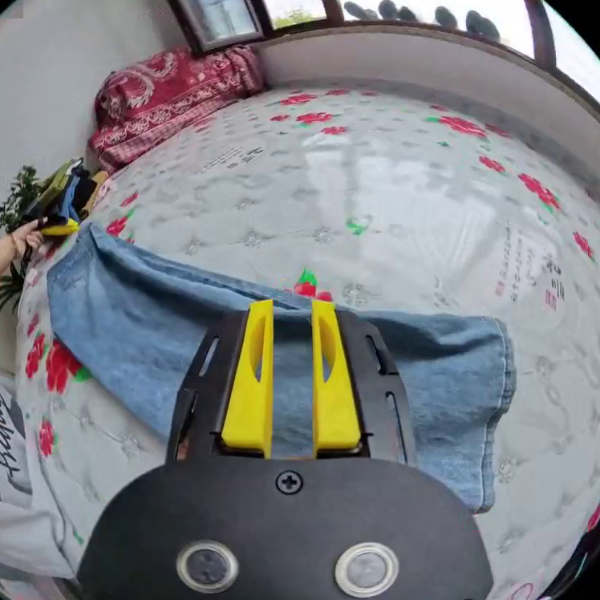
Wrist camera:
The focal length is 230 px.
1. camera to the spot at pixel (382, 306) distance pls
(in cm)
About 25.9 cm from the camera.
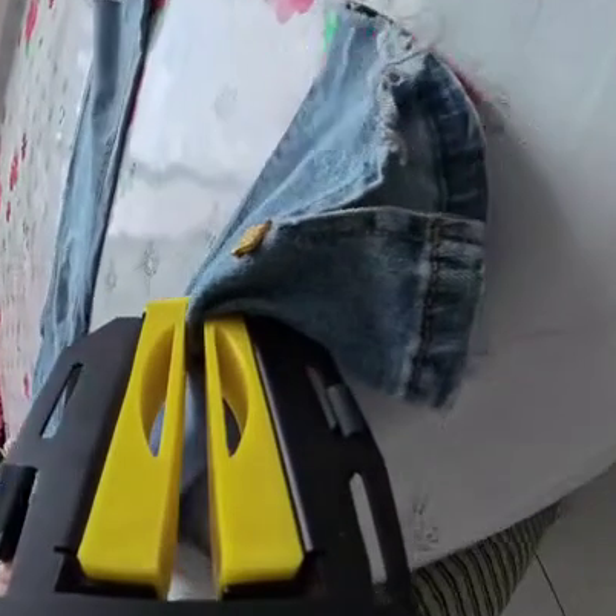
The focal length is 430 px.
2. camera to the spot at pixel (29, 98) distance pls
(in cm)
About 93.0 cm from the camera.
